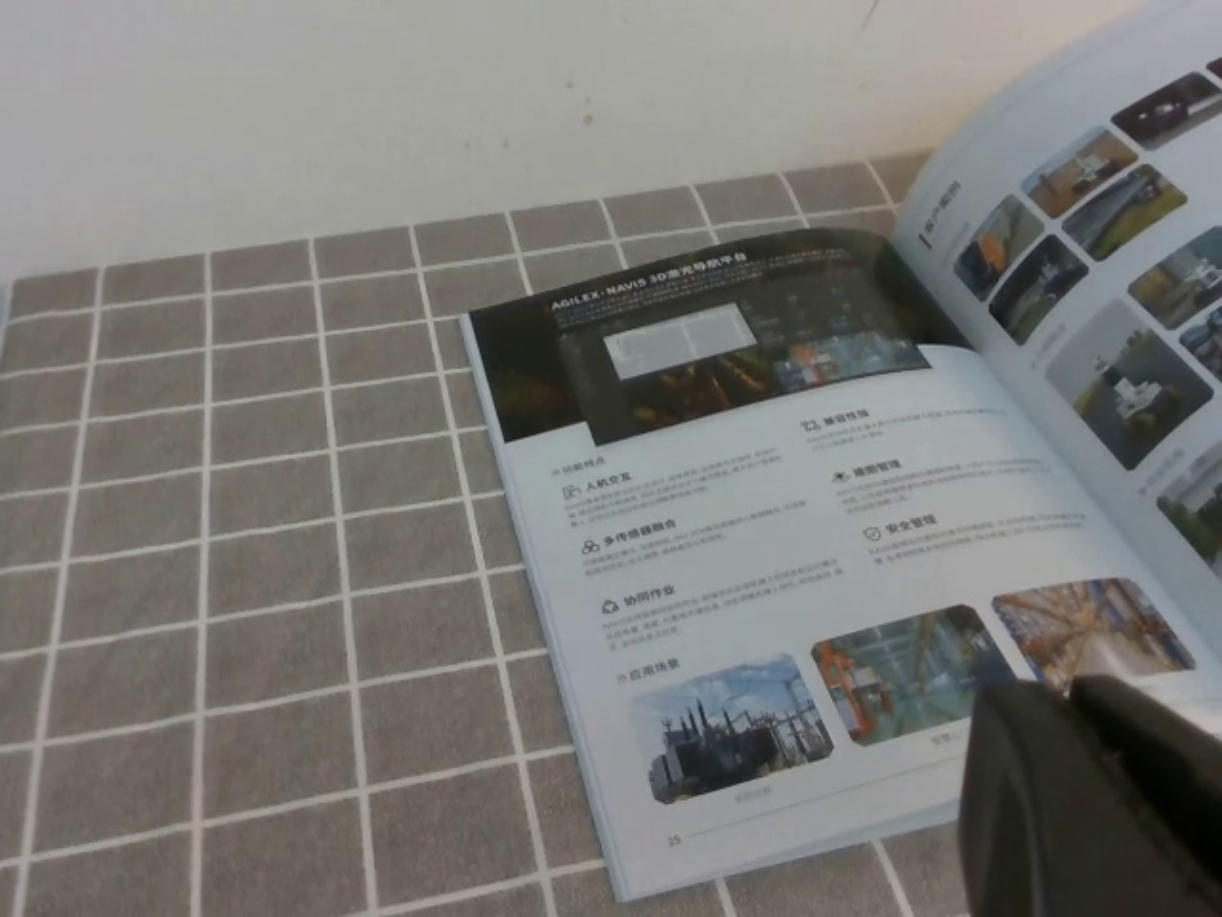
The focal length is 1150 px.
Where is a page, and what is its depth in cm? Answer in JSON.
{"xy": [799, 530], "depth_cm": 41.8}
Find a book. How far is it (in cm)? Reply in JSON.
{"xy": [842, 478], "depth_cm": 43.4}
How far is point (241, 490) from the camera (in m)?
0.445
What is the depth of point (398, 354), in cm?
50.5
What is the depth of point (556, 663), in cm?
38.5
